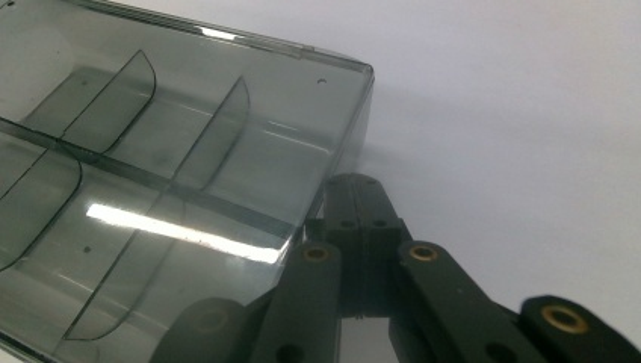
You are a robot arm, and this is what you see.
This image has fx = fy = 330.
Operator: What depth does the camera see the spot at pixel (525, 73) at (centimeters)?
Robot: The spot at pixel (525, 73) sits 18 cm from the camera.
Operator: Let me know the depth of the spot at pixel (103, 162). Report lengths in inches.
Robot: The spot at pixel (103, 162) has a depth from the camera of 7 in.
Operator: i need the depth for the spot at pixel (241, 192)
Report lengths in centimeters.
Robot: Relative to the camera, the spot at pixel (241, 192) sits at a depth of 15 cm.
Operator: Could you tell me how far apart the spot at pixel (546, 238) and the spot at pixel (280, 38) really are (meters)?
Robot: The spot at pixel (546, 238) and the spot at pixel (280, 38) sit about 0.18 m from each other.
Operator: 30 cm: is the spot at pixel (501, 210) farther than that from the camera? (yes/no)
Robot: No.
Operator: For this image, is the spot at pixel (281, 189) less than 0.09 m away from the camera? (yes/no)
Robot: No.
